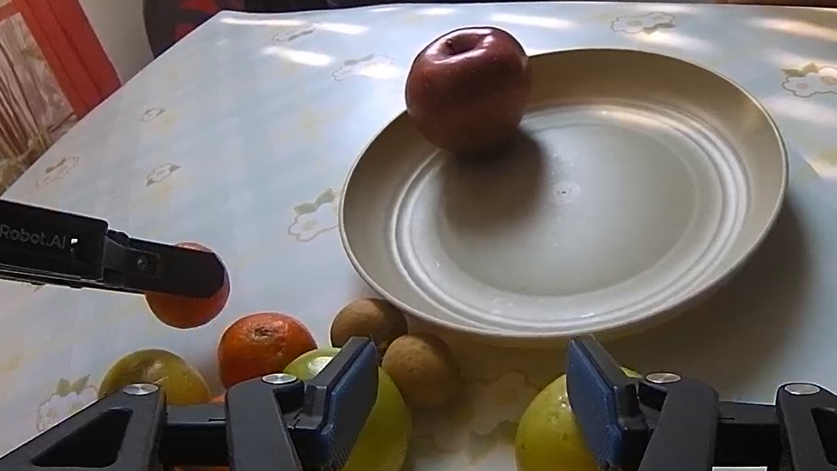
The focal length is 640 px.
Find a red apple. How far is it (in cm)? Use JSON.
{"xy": [466, 99], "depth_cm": 29.1}
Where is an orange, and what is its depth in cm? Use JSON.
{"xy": [190, 308], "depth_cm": 23.5}
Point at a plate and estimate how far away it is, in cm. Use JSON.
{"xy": [715, 150], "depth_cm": 28.3}
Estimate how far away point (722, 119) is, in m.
0.29
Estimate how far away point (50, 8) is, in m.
0.75
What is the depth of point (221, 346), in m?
0.23
